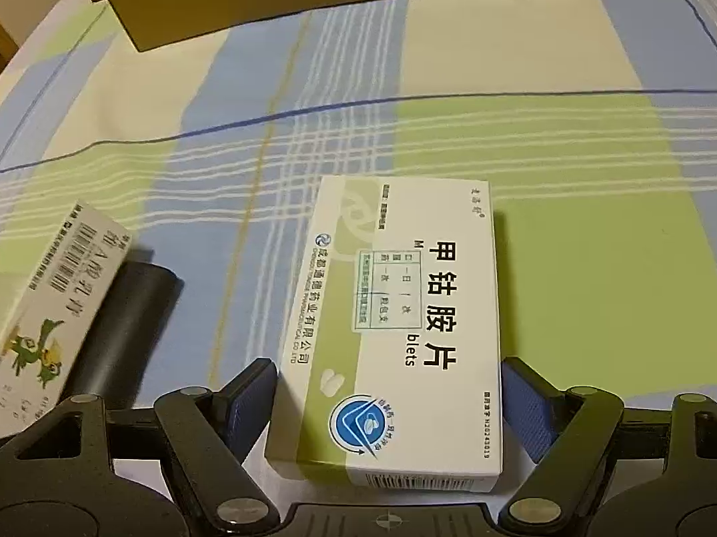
Prompt: Where in the image can you see the checked tablecloth?
Response: (590, 254)

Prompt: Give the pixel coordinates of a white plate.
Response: I don't see the white plate anywhere in the frame.

Prompt: Give the pixel coordinates of a white-and-green medicine box.
Response: (397, 327)

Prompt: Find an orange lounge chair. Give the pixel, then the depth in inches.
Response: I can't answer that: there isn't an orange lounge chair in the photo.

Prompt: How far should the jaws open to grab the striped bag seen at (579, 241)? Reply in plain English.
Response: No striped bag in view, so I can't say.

